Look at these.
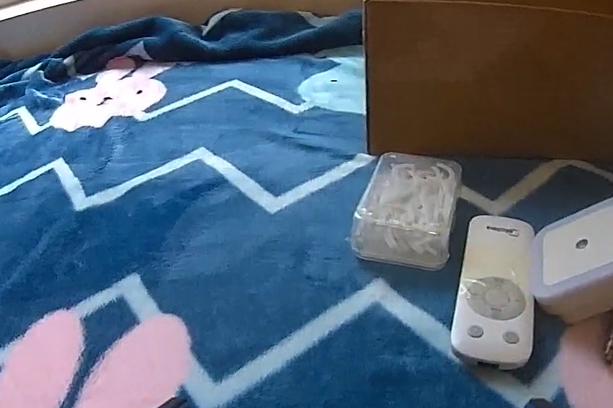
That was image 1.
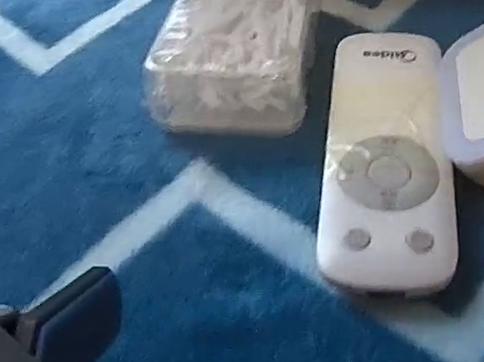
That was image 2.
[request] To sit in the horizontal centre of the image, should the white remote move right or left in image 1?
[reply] left
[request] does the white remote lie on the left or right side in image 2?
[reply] right
